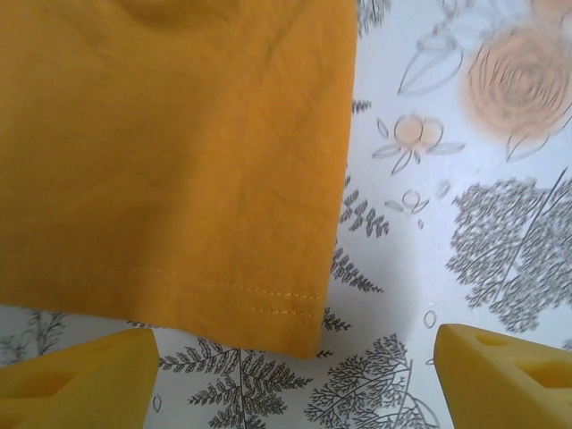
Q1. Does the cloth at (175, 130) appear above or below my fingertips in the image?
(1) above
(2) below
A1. 1

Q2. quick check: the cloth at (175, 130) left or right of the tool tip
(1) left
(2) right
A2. 1

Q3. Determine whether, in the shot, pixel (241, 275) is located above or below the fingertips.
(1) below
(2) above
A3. 2

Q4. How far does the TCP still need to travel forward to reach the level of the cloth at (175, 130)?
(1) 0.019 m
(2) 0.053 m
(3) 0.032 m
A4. 2

